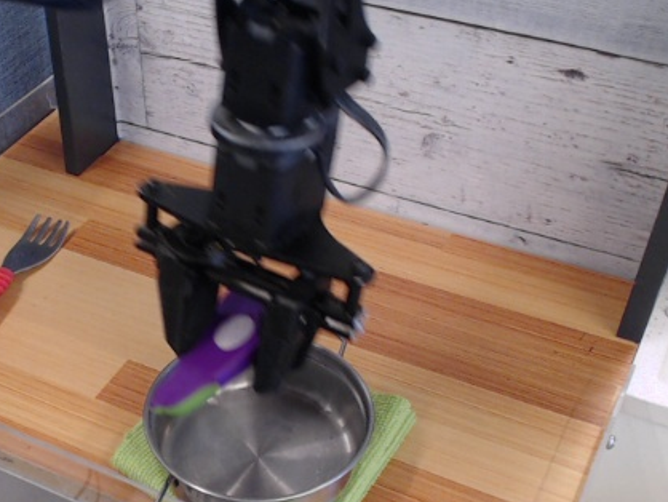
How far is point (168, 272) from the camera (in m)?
0.389
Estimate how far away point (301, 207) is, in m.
0.369
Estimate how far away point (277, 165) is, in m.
0.339
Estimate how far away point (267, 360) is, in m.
0.385
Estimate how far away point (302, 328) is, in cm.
37.1
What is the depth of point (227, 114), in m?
0.340
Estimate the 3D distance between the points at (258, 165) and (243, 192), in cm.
1.3
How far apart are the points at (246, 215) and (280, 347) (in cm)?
5.4
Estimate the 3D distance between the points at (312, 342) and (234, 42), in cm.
12.7
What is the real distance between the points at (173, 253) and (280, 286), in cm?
4.5
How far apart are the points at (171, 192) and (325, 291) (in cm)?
7.3
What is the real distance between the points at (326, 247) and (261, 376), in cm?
6.0
